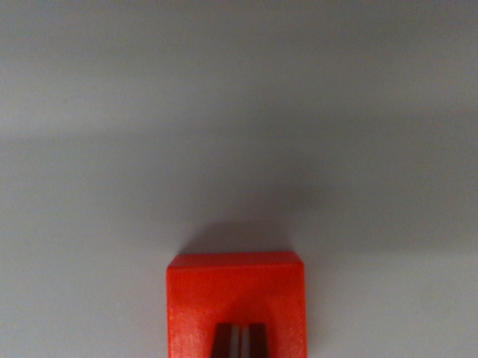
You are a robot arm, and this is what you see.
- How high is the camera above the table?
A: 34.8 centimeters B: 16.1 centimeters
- B
